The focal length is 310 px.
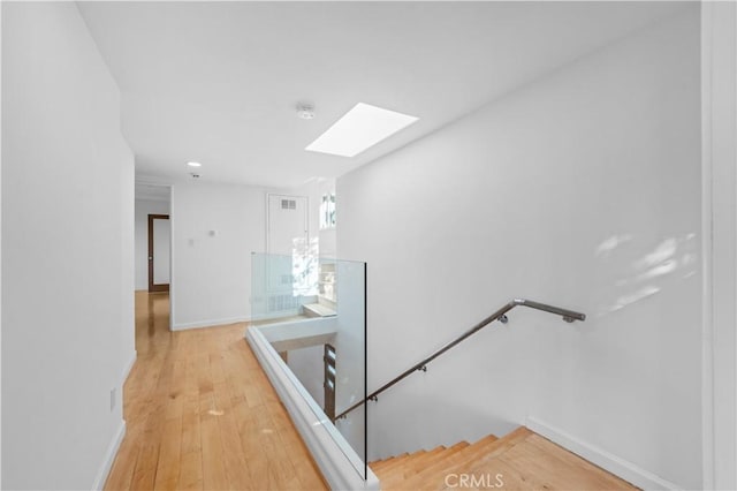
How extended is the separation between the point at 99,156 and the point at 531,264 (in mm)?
2619

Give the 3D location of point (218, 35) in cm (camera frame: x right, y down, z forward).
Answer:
(-76, -106, 155)

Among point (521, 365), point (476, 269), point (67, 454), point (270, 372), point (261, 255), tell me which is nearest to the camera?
point (67, 454)

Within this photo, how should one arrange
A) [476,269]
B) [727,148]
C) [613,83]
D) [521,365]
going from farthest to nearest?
1. [476,269]
2. [521,365]
3. [613,83]
4. [727,148]

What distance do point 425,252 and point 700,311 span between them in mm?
1880

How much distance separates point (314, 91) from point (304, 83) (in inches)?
4.3

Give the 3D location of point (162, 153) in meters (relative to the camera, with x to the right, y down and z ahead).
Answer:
(-2.32, -1.03, 3.47)

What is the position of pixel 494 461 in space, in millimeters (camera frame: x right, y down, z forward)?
(711, 1218, 1735)

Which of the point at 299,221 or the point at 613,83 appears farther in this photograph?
the point at 299,221

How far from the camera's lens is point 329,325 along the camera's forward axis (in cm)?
243

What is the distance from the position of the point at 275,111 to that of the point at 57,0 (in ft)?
4.30

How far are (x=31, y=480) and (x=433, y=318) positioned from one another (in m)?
2.55

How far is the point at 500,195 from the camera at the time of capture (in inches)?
89.0

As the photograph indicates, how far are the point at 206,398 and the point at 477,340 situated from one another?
2.35 metres

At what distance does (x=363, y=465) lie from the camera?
5.32 ft

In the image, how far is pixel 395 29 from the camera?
1.53m

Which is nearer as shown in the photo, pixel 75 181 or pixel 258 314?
pixel 75 181

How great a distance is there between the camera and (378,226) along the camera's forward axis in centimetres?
374

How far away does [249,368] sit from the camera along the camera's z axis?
333 centimetres

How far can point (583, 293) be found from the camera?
1769mm

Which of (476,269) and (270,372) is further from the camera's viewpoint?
(270,372)

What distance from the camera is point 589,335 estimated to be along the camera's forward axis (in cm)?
173

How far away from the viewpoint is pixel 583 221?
5.83ft
